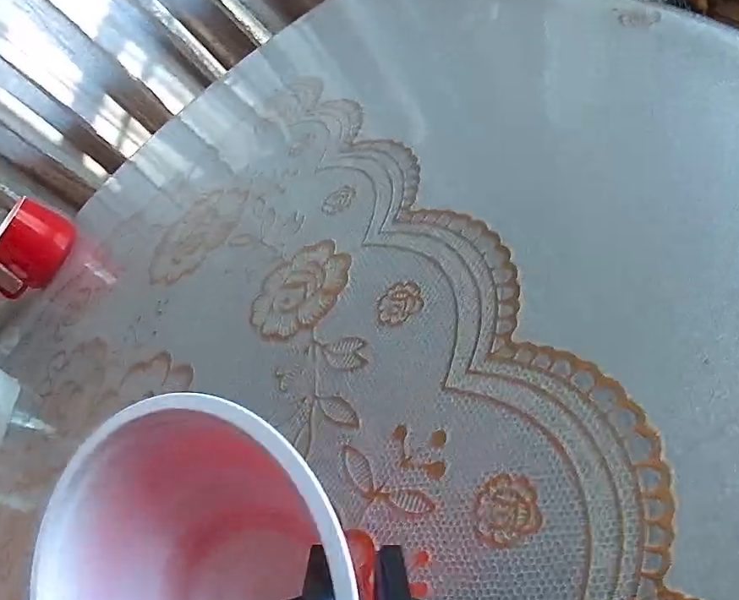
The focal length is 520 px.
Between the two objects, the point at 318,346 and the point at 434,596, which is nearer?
the point at 434,596

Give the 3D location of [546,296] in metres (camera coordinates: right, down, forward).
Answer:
(0.060, -0.003, 0.171)

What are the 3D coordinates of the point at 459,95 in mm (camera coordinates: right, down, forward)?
(50, -118, 276)

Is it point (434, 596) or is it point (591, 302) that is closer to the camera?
point (434, 596)

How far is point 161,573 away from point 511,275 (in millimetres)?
158

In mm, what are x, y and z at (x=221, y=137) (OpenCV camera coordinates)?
(-127, -149, 434)

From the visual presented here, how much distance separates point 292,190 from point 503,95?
0.132 metres

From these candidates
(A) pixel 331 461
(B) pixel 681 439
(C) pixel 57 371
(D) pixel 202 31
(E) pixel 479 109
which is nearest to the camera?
(B) pixel 681 439

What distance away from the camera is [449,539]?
0.450 feet

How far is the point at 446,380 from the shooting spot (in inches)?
6.73

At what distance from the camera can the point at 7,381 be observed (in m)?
0.443

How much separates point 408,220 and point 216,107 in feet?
1.210

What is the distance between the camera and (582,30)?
0.262 m

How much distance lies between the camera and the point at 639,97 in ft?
0.679

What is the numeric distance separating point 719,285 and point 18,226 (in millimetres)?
608

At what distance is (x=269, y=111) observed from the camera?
1.345 feet

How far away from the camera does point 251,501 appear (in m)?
0.151

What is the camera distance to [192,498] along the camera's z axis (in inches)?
5.75

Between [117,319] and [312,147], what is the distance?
0.592 feet

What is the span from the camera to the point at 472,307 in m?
0.184

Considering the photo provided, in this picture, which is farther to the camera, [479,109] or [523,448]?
[479,109]

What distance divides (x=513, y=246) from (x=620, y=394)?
0.241 feet

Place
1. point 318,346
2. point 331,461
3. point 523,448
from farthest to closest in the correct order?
point 318,346, point 331,461, point 523,448
